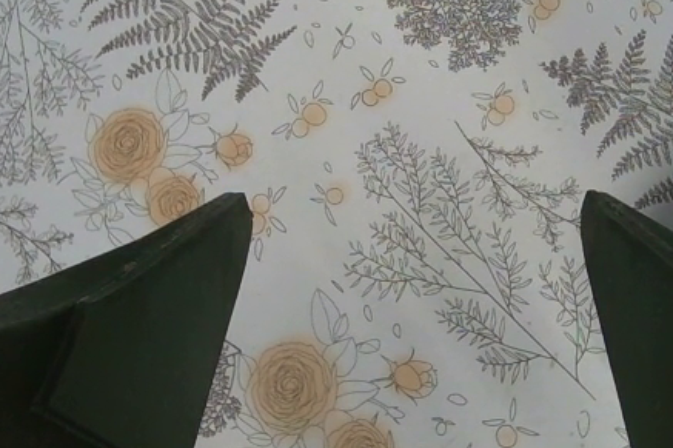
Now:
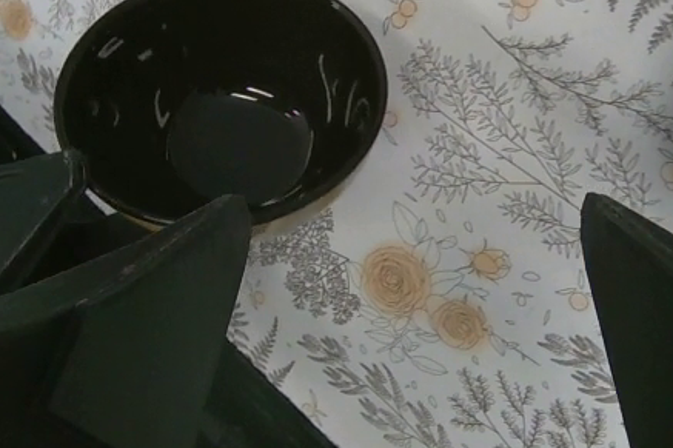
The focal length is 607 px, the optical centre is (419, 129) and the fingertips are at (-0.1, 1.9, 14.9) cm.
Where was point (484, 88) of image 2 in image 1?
[445, 183]
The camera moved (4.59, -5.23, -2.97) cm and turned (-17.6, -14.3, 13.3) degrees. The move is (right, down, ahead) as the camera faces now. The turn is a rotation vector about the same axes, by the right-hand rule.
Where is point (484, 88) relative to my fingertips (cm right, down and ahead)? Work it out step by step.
Same point in image 1: (445, 183)
Lens distortion: small
Without the rotation = (445, 183) rotated by (17.6, 14.3, -13.3) degrees = (594, -34)
Parallax in y = -34 − 88 = -122 px
Pixels from centre = -34 − 129 = -163 px
Depth = (focal length × move down − pixels from centre × move ahead) ÷ parallax = (607 × (-5.23) − (-163) × (-2.97)) ÷ (-122) = (-3174.61 − 484.11) ÷ (-122) = -3658.72 ÷ (-122) = 30.0 cm
Right of the camera = (x − centre x) × depth ÷ focal length = (484 − 419) × 30.0 ÷ 607 = 3.2 cm
Down from the camera = (y − centre y) × depth ÷ focal length = (88 − 129) × 30.0 ÷ 607 = -2.0 cm
Offset = (right, down, depth) − fingertips = (3.2, -2.0, 30.0) − (-0.1, 1.9, 14.9) = (3.3, -3.9, 15.1) cm
Is that point where the fingertips would close? no
